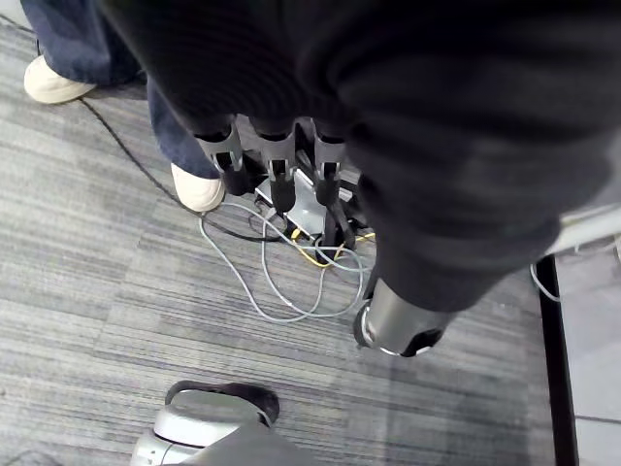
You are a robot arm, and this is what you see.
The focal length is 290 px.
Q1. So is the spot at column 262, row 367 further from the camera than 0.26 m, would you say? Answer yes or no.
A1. yes

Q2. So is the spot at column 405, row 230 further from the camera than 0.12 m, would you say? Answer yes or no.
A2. no

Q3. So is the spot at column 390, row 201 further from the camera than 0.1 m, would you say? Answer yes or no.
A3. no

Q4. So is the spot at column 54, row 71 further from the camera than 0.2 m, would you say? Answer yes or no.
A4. yes

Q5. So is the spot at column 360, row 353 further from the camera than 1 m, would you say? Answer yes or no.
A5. no

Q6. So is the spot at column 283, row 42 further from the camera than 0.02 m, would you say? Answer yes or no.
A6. yes

